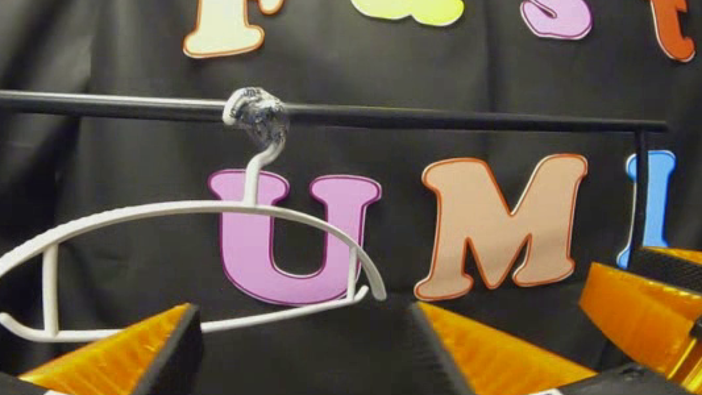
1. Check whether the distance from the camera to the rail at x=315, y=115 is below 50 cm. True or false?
true
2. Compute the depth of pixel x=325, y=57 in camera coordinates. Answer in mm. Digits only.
726
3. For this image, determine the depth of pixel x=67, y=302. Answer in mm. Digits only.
687
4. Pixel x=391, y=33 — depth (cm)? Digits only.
73.0
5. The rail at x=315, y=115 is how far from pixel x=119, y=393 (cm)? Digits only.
24.9
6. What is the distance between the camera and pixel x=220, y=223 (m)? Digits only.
0.708
